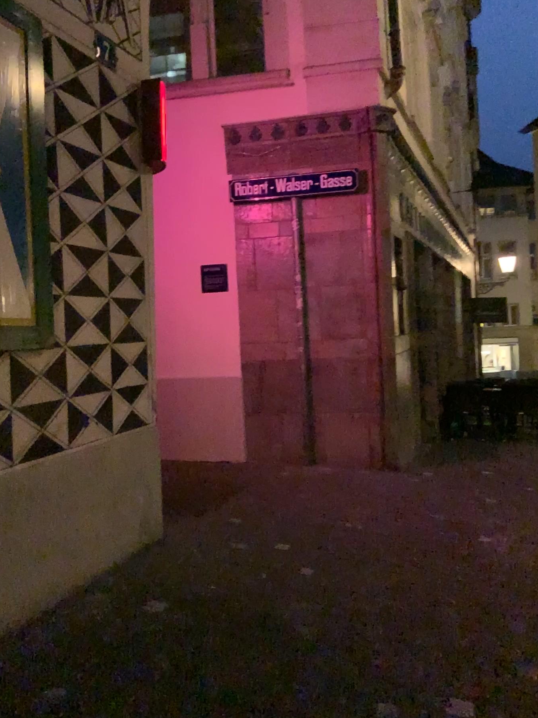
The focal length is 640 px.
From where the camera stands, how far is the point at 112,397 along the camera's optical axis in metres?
3.69

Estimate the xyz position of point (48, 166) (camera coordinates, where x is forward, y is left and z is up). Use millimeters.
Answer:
(3098, 1085, 947)

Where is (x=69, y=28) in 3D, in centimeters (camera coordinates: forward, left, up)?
(331, 105, 174)

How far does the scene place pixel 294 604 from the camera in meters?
3.12

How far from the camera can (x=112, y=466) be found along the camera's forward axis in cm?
367

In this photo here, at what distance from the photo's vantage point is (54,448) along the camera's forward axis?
3.18 meters

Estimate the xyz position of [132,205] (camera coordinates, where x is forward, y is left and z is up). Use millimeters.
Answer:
(3916, 846, 951)

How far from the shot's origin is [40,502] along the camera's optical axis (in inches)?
120

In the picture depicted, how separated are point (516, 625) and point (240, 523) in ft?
6.61

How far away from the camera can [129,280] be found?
3.88 m

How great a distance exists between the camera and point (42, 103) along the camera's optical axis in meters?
3.04

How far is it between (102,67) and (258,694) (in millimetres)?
3246

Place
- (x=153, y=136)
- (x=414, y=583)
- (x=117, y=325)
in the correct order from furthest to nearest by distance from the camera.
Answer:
(x=153, y=136) > (x=117, y=325) > (x=414, y=583)

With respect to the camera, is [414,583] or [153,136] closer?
[414,583]

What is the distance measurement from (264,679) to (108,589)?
1157 mm

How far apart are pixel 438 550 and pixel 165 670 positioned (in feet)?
6.32

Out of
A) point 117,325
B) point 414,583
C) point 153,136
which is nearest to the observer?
point 414,583

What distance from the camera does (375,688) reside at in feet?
7.82

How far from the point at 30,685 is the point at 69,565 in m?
0.84

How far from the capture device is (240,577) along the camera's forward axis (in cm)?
347

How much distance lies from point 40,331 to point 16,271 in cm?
35
